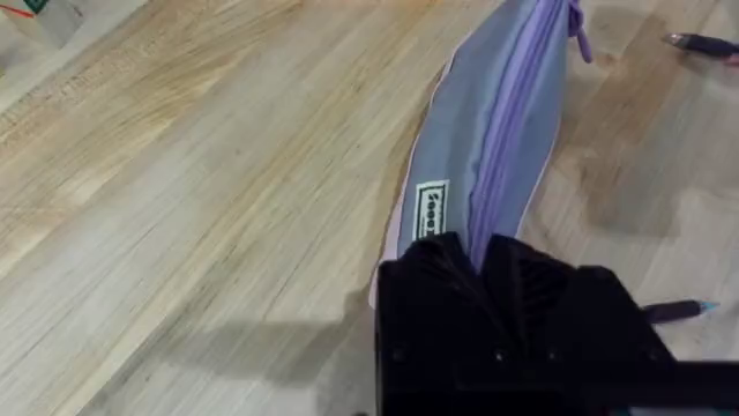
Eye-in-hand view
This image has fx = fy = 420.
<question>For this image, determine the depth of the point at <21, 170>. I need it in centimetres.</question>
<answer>approx. 27.2 centimetres</answer>
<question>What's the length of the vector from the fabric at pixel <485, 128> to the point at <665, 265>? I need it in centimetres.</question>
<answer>approx. 18.2 centimetres</answer>
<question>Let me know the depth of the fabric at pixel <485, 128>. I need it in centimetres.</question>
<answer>approx. 21.0 centimetres</answer>
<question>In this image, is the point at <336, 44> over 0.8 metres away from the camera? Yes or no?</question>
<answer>no</answer>
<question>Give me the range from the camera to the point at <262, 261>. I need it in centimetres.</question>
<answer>approx. 26.5 centimetres</answer>
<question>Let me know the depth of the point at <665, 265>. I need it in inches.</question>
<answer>approx. 11.3 inches</answer>
